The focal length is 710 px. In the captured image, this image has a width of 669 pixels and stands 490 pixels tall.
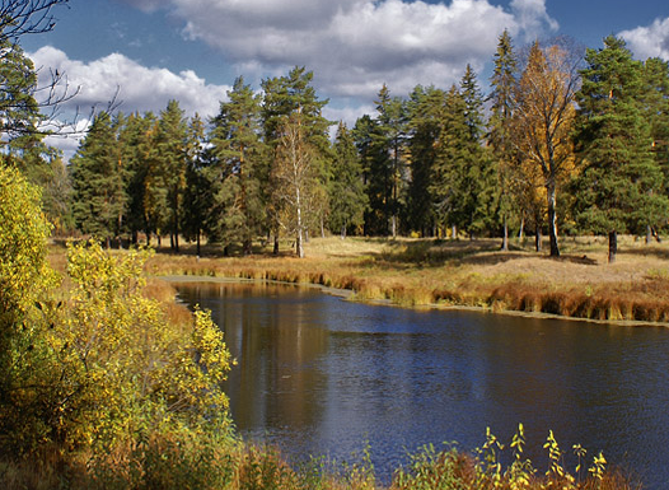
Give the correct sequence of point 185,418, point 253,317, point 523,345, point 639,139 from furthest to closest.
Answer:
point 639,139
point 253,317
point 523,345
point 185,418

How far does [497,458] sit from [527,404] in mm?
3362

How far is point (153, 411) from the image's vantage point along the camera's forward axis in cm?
907

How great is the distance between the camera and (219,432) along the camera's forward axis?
891cm

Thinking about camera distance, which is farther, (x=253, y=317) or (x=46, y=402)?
(x=253, y=317)

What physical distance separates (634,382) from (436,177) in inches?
1634

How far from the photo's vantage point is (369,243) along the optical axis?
59.8 m

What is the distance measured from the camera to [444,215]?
53.9 metres

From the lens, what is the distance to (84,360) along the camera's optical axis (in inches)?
334

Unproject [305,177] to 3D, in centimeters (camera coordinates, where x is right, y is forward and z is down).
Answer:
(-210, 5114, -492)

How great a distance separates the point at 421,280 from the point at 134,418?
28.4m

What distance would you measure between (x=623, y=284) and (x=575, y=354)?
11949 millimetres

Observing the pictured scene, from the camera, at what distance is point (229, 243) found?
5366 centimetres

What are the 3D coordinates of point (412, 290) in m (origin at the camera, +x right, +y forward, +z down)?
(3.58, 32.99, 2.08)

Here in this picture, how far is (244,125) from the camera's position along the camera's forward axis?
5434 centimetres

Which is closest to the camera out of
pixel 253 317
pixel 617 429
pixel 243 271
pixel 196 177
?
pixel 617 429

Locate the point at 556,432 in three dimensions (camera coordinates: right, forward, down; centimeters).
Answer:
(393, 1299, 331)

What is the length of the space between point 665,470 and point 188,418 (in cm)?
725

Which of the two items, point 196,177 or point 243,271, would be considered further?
point 196,177

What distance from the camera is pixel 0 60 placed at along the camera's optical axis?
5.45 m

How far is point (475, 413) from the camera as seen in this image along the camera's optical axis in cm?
1414

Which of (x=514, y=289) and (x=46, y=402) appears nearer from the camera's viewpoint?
(x=46, y=402)

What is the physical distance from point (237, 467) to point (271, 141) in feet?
161
